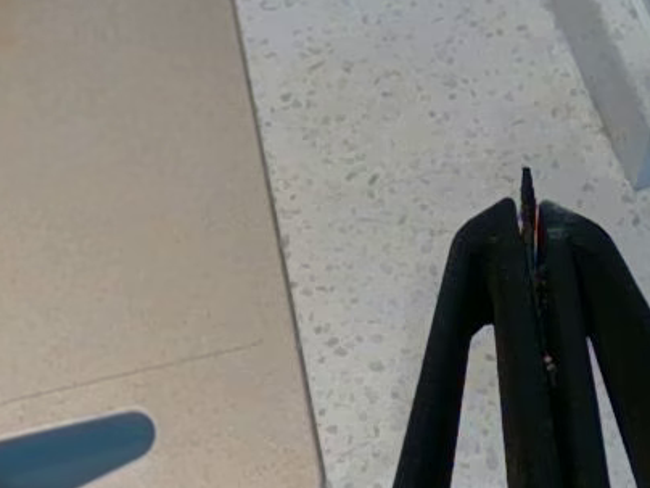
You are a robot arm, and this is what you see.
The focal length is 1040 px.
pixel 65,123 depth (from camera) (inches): 15
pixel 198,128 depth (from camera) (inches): 15
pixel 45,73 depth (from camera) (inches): 15
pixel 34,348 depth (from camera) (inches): 13
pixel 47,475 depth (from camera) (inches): 13
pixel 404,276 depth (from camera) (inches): 14
